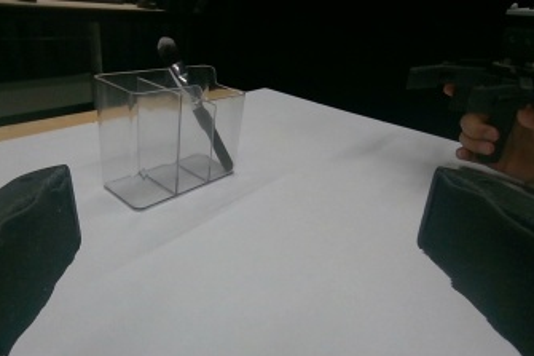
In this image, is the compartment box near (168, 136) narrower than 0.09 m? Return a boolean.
False

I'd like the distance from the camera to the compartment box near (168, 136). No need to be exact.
0.28 m.

